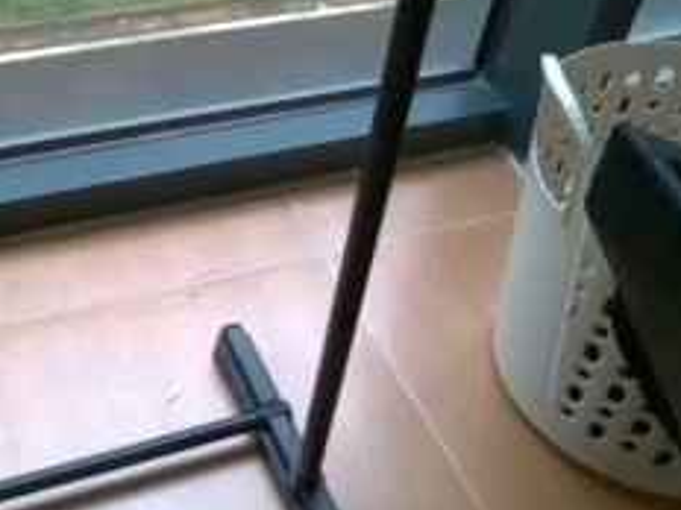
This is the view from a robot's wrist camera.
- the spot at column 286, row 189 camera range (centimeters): 130
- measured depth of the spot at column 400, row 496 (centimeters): 101
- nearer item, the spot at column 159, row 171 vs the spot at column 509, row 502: spot at column 509, row 502
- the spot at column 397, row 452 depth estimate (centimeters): 104
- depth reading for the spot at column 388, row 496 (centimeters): 100
